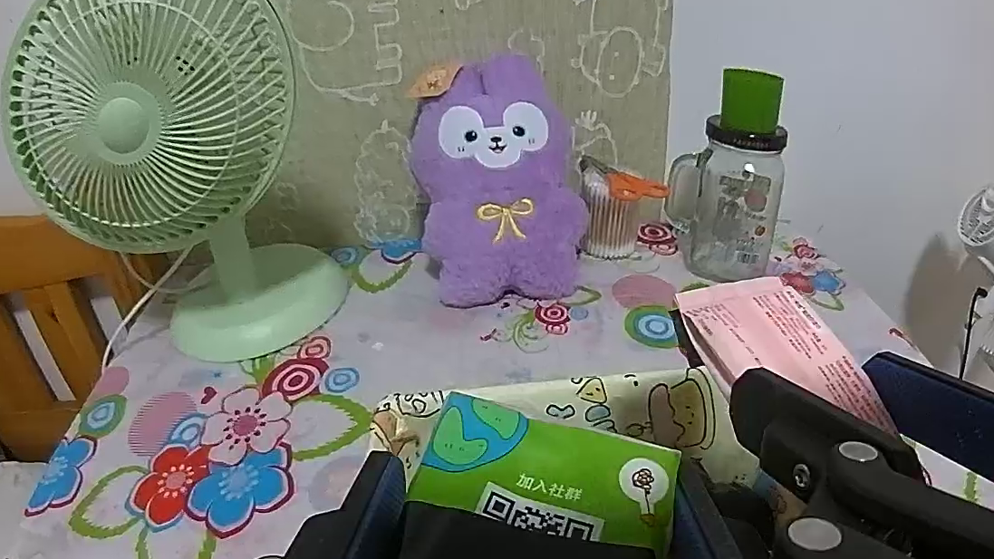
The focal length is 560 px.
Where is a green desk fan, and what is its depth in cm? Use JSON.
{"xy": [149, 70], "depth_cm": 24.2}
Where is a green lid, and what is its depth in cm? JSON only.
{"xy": [748, 94], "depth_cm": 39.6}
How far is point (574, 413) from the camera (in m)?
0.23
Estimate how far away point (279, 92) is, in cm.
30.2
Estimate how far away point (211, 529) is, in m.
0.27
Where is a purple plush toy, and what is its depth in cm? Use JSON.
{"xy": [492, 143], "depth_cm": 43.3}
